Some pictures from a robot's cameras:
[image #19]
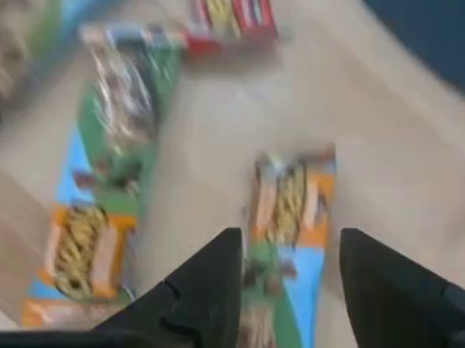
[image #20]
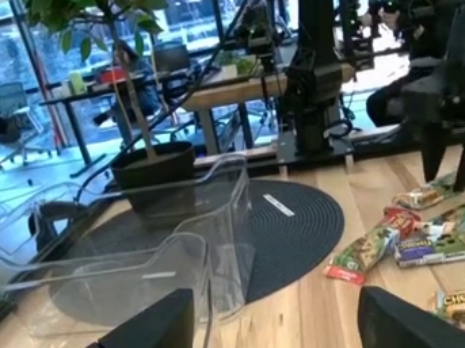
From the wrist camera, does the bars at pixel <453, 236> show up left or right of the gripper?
In the photo, the bars at pixel <453, 236> is found to the right of the gripper.

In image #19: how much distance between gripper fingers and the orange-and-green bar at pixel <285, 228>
The gap from the gripper tips to the orange-and-green bar at pixel <285, 228> is around 2.3 in.

